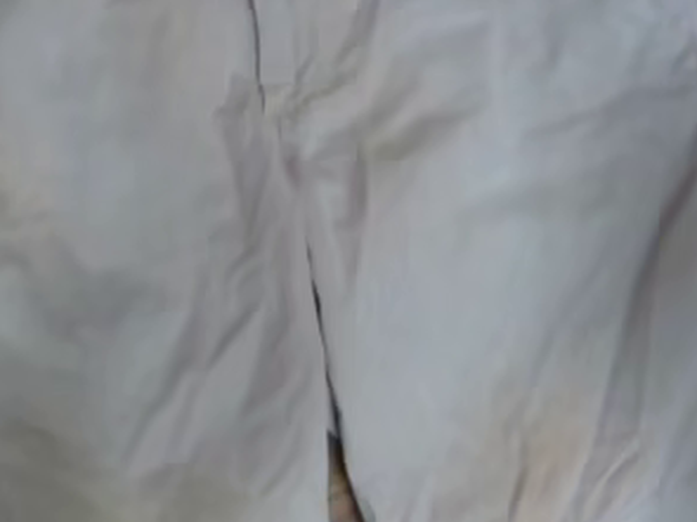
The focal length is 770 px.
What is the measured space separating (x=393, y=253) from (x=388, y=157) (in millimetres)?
54

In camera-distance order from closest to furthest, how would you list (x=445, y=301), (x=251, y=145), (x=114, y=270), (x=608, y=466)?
1. (x=114, y=270)
2. (x=251, y=145)
3. (x=445, y=301)
4. (x=608, y=466)

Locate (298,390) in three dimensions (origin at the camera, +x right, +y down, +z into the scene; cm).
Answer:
(-2.6, 6.6, 39.3)

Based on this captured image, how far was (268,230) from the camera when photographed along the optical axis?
0.40 metres

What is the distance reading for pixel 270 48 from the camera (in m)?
0.41

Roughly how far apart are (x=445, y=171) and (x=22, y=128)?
0.755 feet

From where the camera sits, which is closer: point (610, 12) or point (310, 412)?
point (310, 412)

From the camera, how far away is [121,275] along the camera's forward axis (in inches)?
15.17

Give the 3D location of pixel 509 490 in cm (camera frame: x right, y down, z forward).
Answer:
(8.9, 13.1, 45.6)

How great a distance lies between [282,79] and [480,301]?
0.544ft

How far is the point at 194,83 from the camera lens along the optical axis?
40.4 cm

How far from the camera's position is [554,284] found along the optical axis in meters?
0.47

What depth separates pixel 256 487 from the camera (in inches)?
15.37

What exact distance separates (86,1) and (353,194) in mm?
174

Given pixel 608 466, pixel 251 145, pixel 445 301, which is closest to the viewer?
pixel 251 145

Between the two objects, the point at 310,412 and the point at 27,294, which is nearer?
the point at 27,294

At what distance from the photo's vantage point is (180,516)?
38.4 cm

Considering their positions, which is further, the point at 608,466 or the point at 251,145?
the point at 608,466

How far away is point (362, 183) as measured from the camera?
424 mm

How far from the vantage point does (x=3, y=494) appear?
1.100 feet

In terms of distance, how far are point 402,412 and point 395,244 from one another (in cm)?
9.2

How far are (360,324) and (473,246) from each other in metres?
0.08

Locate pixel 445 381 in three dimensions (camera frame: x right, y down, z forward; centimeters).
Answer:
(5.2, 6.8, 44.5)
